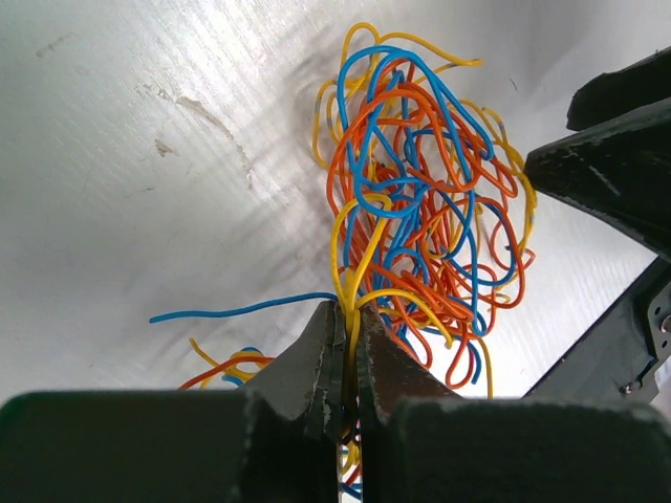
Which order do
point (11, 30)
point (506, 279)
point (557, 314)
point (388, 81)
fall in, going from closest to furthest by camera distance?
point (11, 30) → point (388, 81) → point (506, 279) → point (557, 314)

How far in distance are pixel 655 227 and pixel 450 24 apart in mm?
101

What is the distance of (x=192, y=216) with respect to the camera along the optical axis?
0.150 metres

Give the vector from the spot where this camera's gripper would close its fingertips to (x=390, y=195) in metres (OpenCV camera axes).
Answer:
(0.015, -0.040, 0.007)

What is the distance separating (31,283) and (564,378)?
29.1 cm

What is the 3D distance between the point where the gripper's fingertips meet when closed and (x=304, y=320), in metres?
0.037

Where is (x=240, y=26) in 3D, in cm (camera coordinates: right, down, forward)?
(-2.9, -6.8, 13.8)

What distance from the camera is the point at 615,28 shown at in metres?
0.202

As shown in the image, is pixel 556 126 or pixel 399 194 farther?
pixel 556 126

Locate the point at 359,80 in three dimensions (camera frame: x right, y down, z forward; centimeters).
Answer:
(0.8, -5.8, 15.3)

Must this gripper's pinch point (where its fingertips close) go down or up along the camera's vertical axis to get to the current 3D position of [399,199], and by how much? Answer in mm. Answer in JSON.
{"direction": "up", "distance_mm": 38}

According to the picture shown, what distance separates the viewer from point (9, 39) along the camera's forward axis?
0.382ft

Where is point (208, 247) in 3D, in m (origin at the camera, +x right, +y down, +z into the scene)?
(-0.044, -0.001, 0.156)

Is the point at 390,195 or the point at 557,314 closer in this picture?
the point at 390,195

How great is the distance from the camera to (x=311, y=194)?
0.543 ft

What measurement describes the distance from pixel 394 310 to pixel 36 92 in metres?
0.127

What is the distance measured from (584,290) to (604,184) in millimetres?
146

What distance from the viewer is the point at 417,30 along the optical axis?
6.38 inches

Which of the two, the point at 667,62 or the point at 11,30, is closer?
the point at 11,30

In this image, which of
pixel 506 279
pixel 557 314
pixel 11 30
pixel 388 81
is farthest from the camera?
pixel 557 314

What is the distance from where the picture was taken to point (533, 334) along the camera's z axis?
25.1cm

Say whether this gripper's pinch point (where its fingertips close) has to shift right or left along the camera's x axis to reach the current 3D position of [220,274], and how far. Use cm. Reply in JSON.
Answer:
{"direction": "left", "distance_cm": 4.4}

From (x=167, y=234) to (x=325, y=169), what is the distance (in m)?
0.058

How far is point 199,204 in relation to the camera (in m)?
0.150

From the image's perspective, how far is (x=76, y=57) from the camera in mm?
123

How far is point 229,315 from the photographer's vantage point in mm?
167

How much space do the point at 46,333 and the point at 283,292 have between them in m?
0.077
